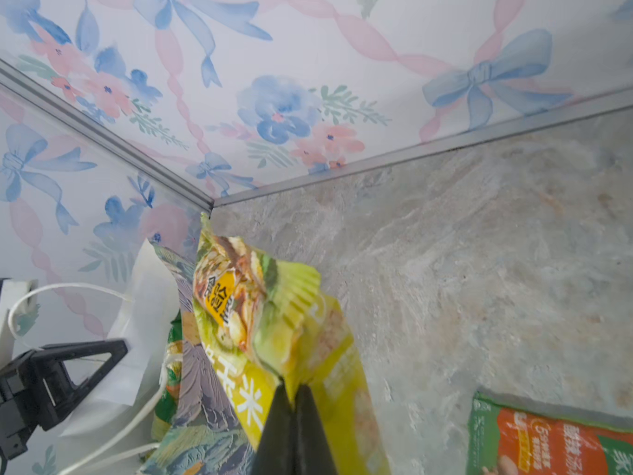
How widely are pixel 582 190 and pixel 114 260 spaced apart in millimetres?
813

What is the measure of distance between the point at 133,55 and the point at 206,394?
1.622ft

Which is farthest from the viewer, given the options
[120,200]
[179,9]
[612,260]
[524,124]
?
[120,200]

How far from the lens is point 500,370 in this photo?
13.84 inches

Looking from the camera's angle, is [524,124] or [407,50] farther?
[524,124]

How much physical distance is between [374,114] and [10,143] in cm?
66.4

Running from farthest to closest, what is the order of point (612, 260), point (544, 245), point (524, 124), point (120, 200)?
point (120, 200) > point (524, 124) > point (544, 245) > point (612, 260)

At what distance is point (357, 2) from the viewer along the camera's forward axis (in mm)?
359

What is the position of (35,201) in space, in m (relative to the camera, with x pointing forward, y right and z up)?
(0.564, -0.543, 0.067)

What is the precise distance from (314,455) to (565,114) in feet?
1.695

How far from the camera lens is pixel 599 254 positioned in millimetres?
341

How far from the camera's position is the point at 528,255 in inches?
14.76

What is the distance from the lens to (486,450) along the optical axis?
321mm

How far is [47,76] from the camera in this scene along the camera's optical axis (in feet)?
1.761

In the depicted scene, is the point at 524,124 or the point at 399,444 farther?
the point at 524,124

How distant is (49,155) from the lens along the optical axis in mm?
587

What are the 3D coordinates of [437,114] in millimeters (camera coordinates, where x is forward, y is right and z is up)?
(478, 179, 175)

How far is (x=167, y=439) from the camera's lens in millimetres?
224

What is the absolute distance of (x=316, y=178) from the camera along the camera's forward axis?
25.01 inches

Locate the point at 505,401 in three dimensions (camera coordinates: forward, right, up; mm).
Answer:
(339, 191, -155)

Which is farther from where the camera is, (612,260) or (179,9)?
(179,9)

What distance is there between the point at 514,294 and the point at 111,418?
1.497 feet

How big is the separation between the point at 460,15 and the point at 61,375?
0.554 m
